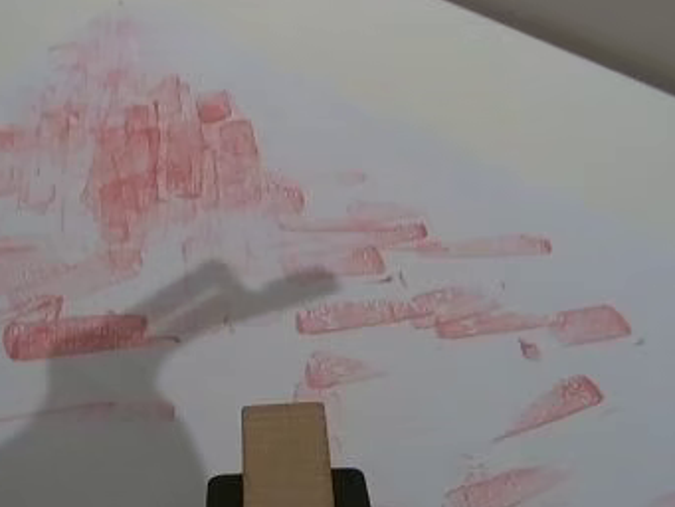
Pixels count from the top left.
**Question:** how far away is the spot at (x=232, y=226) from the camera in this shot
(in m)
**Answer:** 0.255 meters

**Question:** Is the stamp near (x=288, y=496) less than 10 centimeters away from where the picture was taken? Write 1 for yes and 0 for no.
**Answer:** 0

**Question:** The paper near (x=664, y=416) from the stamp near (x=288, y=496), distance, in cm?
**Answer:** 12.1 centimeters

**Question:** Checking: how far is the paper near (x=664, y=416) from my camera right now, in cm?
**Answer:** 22.1 centimeters

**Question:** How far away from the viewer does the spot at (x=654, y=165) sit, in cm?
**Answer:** 28.4 centimeters

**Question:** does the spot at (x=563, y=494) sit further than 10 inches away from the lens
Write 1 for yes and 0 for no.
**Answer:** 0

